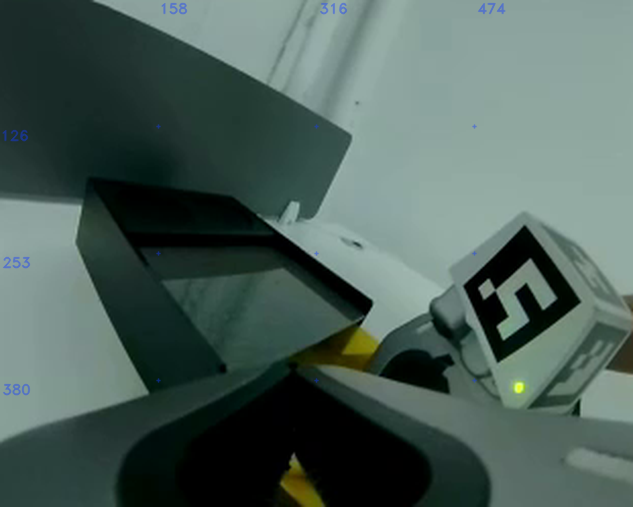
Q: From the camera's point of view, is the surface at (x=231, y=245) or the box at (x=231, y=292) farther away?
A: the surface at (x=231, y=245)
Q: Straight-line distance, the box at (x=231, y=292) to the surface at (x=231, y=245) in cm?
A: around 8.5 cm
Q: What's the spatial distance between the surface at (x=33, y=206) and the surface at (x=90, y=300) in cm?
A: around 17.7 cm
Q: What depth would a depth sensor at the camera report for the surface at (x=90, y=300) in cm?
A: around 23.3 cm
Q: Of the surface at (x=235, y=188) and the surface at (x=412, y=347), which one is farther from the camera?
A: the surface at (x=235, y=188)
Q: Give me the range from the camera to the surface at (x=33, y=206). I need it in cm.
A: around 28.2 cm
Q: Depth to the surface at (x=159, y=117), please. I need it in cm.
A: around 34.7 cm
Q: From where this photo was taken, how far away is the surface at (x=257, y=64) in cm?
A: around 54.6 cm
